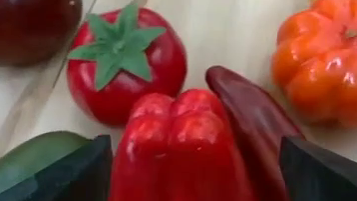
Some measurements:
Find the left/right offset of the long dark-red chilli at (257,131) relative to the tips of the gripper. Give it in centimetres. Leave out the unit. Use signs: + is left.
-3.6

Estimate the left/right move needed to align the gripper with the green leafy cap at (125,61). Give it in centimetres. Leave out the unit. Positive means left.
3.2

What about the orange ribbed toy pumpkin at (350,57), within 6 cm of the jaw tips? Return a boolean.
False

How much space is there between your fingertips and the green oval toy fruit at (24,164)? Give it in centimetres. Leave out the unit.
8.9

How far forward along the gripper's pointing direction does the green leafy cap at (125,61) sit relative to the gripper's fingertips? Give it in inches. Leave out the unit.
2.3

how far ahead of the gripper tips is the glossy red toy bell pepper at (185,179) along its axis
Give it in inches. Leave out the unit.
0.2

